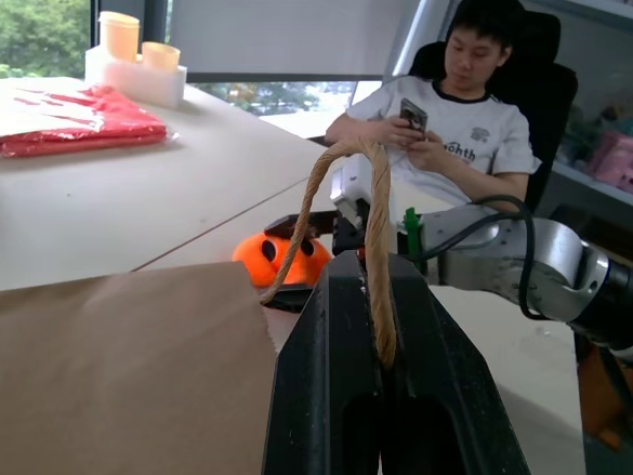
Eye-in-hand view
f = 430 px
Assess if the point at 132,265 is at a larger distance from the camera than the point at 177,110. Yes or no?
No.
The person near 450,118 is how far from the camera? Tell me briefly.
Roughly 43.3 in from the viewpoint.
